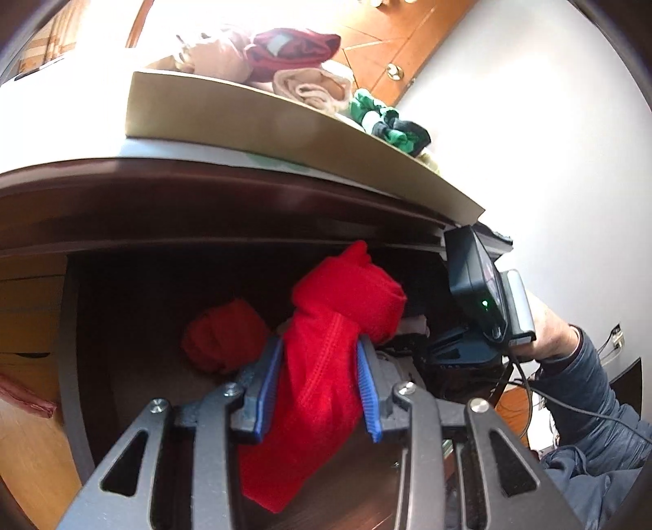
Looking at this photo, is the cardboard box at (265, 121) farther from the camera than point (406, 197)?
no
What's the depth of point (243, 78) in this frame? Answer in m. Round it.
0.16m
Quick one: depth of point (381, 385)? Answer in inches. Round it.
3in
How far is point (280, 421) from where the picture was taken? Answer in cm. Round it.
9cm
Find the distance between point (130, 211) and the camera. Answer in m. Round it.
0.08m
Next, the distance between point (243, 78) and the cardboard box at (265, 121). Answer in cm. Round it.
13cm
